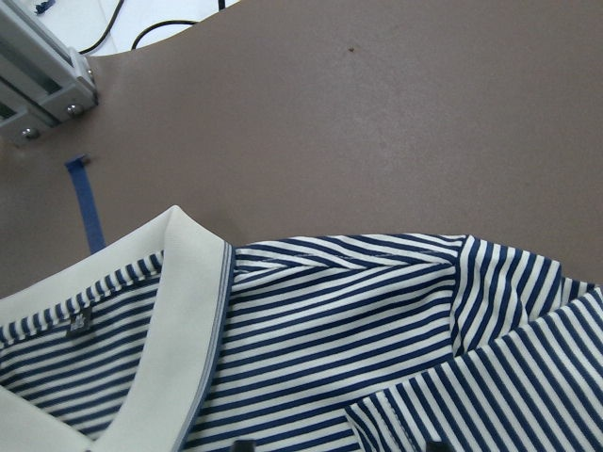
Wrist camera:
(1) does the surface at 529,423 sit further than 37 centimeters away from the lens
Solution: No.
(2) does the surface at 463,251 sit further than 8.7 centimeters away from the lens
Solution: Yes.
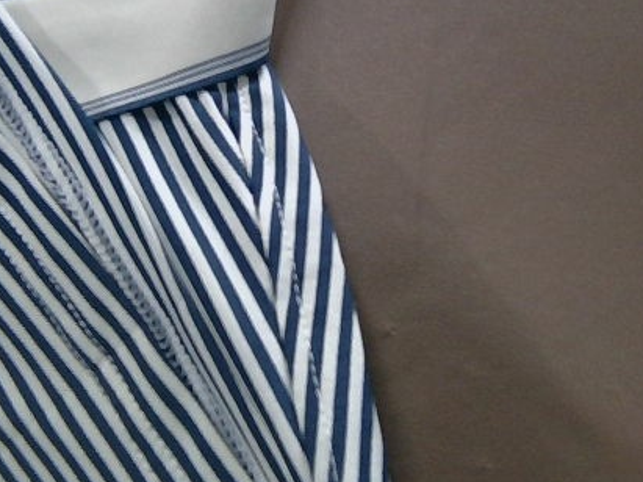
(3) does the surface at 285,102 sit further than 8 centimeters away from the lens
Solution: Yes.
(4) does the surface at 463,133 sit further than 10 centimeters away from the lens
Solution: Yes.
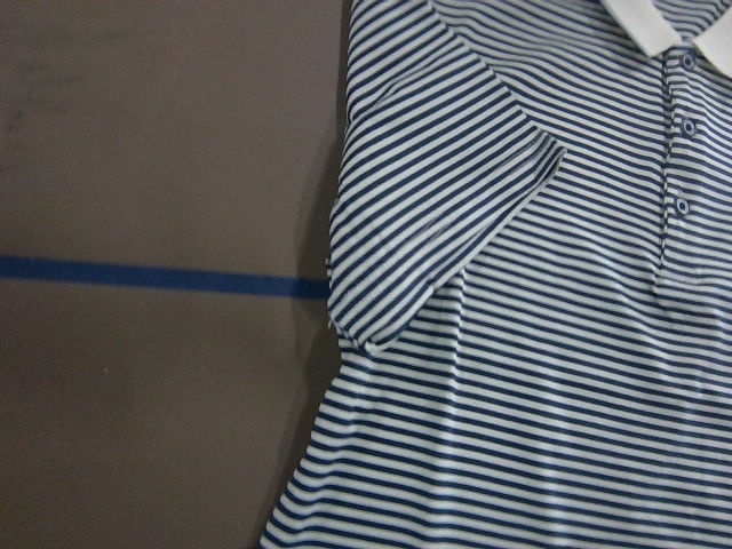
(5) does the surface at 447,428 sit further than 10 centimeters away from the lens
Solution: Yes.
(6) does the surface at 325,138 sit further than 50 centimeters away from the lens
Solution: No.
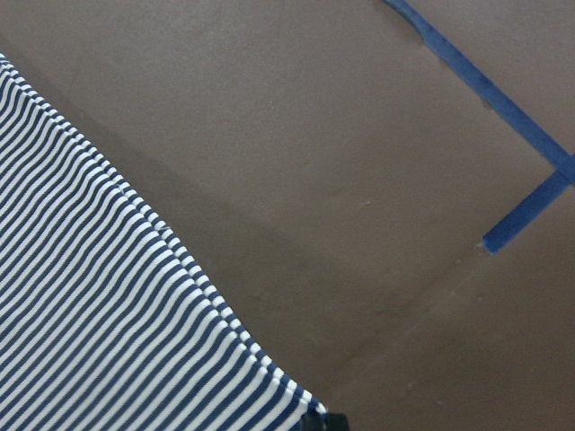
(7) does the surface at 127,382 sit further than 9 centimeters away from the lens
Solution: Yes.
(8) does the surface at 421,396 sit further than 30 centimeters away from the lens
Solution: No.
